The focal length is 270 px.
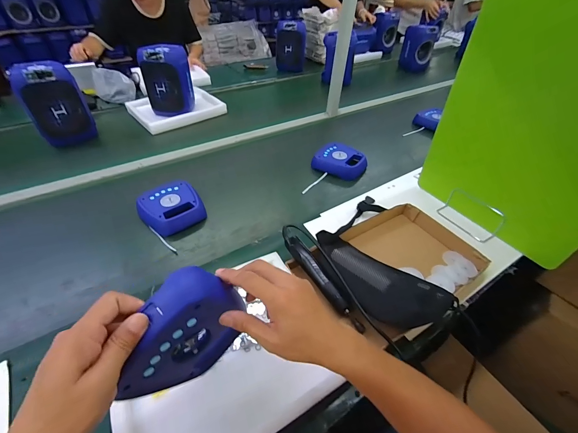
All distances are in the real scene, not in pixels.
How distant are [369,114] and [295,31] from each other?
24.56 inches

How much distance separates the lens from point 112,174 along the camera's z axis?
0.884 m

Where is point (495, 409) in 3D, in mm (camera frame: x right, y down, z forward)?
(629, 587, 832)

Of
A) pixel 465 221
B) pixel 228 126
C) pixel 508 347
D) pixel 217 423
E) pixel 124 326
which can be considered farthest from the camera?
pixel 228 126

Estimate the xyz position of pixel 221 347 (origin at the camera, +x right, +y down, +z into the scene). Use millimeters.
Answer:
(-100, 195, 405)

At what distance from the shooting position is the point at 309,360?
1.052 feet

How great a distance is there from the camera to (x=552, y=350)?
3.000ft

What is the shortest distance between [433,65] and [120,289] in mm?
2531

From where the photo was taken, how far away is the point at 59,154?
103.2cm

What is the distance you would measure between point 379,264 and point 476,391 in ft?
2.136

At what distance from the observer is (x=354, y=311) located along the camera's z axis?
0.551 metres

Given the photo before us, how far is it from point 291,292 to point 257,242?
0.380 metres

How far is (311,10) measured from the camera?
5.491 ft

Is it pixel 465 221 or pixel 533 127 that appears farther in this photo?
pixel 465 221

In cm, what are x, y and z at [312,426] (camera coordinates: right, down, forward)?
(3.7, 32.9, 42.8)

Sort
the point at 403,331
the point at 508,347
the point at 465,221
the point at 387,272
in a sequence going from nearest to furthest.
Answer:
the point at 403,331
the point at 387,272
the point at 465,221
the point at 508,347

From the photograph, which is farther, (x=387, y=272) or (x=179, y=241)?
(x=179, y=241)

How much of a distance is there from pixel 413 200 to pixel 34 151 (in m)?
1.355

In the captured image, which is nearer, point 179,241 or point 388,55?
point 179,241

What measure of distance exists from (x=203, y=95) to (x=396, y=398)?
4.556ft

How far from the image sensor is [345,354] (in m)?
0.321

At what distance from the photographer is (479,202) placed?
0.755m

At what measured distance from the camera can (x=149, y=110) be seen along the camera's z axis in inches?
45.29
